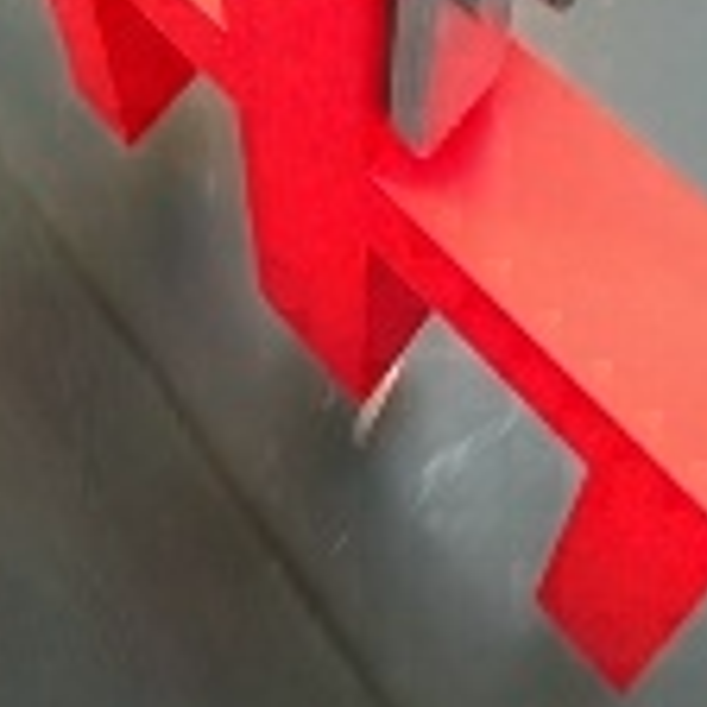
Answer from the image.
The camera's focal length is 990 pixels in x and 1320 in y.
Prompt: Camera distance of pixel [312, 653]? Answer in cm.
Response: 20 centimeters.

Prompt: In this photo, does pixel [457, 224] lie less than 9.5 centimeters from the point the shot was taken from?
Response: No.

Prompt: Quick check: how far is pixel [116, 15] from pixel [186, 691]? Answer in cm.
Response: 10 centimeters.

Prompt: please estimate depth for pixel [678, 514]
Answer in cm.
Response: 13 centimeters.

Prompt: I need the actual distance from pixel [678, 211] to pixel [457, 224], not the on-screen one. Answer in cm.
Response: 3 centimeters.

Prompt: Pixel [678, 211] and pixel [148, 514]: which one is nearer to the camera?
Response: Pixel [678, 211].

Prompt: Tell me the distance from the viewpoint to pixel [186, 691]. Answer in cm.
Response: 18 centimeters.

